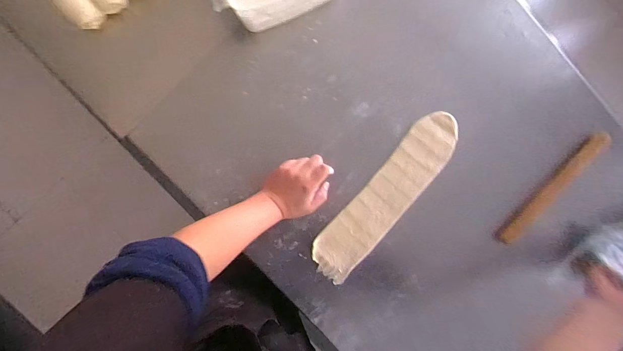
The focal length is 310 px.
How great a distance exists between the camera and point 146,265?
1.068 feet

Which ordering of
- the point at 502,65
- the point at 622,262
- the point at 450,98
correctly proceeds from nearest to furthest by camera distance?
1. the point at 622,262
2. the point at 502,65
3. the point at 450,98

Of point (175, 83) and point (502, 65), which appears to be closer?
point (175, 83)

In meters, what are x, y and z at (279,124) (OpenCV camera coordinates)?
(-0.067, -0.107, 0.637)

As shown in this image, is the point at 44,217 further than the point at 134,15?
Yes

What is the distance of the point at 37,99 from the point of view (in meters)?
1.472

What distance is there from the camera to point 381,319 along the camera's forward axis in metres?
0.657

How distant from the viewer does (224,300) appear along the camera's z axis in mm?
619

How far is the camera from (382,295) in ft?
2.133

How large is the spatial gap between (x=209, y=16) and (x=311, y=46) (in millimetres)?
205

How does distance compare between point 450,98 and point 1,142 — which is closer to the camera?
point 450,98

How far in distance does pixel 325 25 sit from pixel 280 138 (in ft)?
0.795

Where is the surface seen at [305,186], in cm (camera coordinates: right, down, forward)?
(-1.2, 2.0, 57.8)

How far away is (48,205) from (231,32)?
5.002ft

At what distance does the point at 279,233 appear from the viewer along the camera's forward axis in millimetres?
644

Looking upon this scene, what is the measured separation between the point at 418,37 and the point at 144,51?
0.740 meters

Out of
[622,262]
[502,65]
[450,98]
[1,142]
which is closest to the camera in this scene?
[622,262]

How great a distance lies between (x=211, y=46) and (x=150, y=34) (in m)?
0.115

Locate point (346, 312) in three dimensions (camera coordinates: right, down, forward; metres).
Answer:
(0.076, 0.297, 0.662)

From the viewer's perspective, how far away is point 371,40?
1.015 meters

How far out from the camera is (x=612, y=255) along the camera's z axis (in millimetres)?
528

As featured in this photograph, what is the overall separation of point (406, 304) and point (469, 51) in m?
0.649

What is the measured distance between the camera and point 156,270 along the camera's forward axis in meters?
0.325
